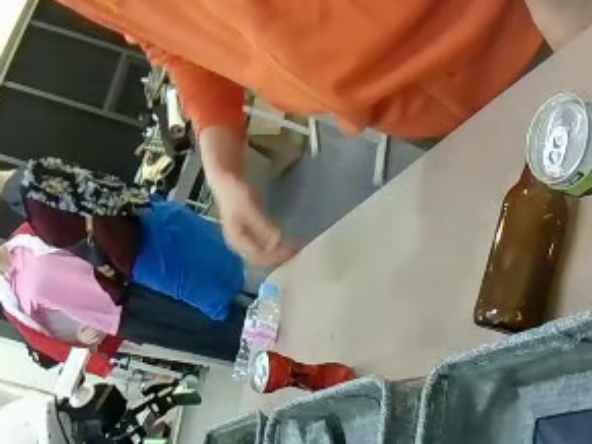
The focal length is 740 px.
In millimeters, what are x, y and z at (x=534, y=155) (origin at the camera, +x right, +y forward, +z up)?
(141, 427, 42)

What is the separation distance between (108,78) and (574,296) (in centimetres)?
598.1

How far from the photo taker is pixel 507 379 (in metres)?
0.521

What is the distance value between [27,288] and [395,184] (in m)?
2.315

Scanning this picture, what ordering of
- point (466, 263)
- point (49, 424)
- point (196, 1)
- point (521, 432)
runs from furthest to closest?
1. point (49, 424)
2. point (196, 1)
3. point (466, 263)
4. point (521, 432)

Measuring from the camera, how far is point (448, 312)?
716 millimetres

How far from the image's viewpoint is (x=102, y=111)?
19.730 ft

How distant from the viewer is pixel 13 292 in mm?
2933

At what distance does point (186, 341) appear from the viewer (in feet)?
8.978

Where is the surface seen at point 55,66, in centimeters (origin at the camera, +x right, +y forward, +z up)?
(-200.6, 594.4, 134.9)

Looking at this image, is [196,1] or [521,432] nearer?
[521,432]

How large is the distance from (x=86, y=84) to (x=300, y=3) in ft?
18.425

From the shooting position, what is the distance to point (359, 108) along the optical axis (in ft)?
2.837

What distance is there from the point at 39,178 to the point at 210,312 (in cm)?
74.6

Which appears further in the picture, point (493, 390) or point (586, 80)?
point (586, 80)

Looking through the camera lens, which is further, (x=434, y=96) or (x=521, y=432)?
(x=434, y=96)

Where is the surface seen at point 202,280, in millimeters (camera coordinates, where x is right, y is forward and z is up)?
(-314, 2460, -191)

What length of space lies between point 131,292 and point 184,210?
350 millimetres

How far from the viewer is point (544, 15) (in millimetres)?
721

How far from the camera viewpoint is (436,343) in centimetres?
71.9

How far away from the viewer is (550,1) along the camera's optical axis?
710 mm

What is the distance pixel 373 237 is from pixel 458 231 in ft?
0.712

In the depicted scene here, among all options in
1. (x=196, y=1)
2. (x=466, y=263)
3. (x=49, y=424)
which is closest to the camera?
(x=466, y=263)
